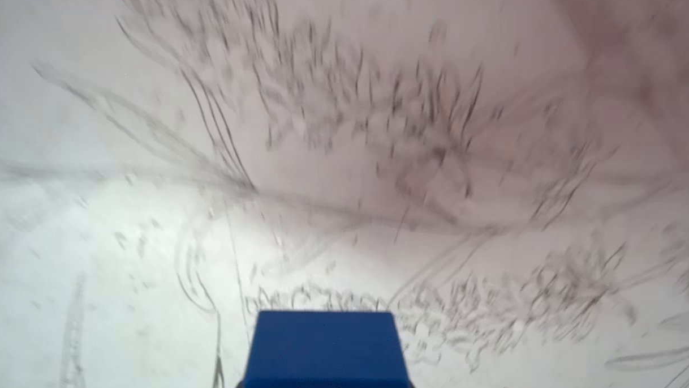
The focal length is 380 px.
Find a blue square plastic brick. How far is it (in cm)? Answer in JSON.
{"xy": [327, 386], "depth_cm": 7.2}
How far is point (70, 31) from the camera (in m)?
0.129
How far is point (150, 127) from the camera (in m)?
0.138
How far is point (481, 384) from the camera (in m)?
0.173
